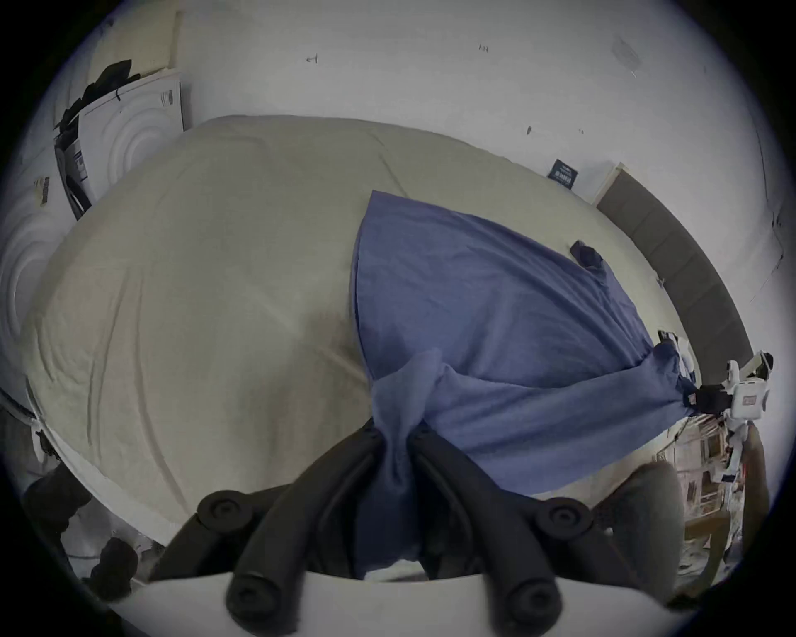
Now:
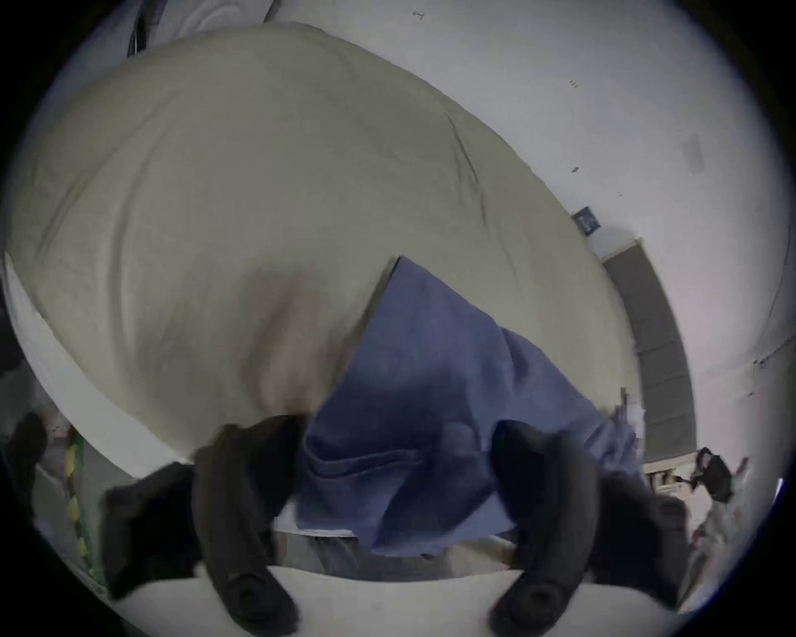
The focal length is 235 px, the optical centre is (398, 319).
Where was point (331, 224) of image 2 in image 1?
[299, 351]
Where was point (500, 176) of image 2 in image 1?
[453, 187]
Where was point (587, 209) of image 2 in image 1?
[558, 162]
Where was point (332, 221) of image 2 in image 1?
[299, 348]
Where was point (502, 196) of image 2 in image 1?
[460, 211]
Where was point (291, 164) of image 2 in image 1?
[249, 305]
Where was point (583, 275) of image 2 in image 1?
[578, 238]
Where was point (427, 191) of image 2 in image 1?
[377, 262]
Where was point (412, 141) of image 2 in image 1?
[350, 209]
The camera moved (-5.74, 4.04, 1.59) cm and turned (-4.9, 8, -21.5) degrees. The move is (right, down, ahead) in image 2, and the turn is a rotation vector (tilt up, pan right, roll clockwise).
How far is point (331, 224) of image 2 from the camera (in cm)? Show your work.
Match in image 1: (299, 351)
Lens distortion: small
Corrected for the turn = (299, 351) rotated by (4.9, -8, 21.5) degrees = (257, 285)
Shift in x = 257 − 331 = -74 px
Pixels from centre = 257 − 398 = -141 px
Depth = (focal length × move right − pixels from centre × move ahead) / shift = (235 × (-5.74) − (-141) × 1.59) / (-74) = (-1348.9 − (-224.19)) / (-74) = -1124.71 / (-74) = 15.2 cm
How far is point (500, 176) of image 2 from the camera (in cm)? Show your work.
Match in image 1: (453, 187)
Lens distortion: too large to triangulate
Depth by eye ≈ 38.9 cm
